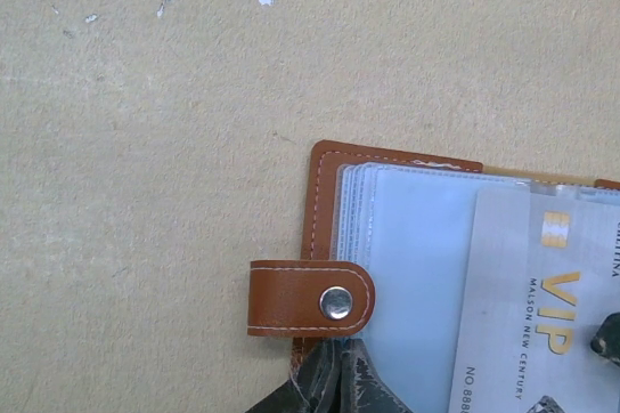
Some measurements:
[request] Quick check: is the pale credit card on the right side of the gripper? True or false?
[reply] true
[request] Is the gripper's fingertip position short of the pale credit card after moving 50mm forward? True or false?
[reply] false
